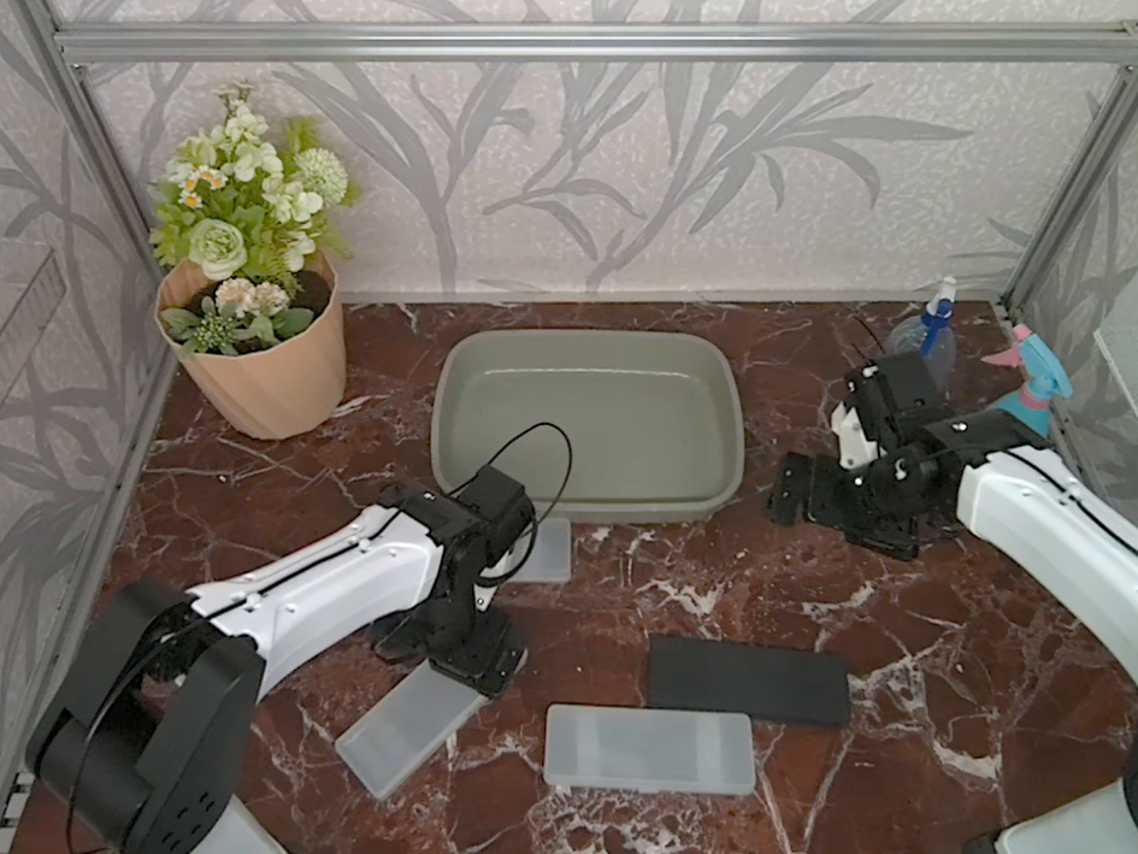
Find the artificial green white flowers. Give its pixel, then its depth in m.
(243, 211), 0.919 m
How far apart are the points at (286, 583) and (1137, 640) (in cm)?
48.0
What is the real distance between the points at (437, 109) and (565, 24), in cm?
18.5
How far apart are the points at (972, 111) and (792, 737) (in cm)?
75.0
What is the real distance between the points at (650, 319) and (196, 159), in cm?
60.5
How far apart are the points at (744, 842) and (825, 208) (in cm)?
76.5
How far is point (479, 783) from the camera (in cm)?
83.5
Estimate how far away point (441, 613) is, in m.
0.713
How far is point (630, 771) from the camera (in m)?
0.830
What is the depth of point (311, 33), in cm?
96.5
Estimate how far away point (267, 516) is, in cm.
102.0
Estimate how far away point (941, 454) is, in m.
0.619
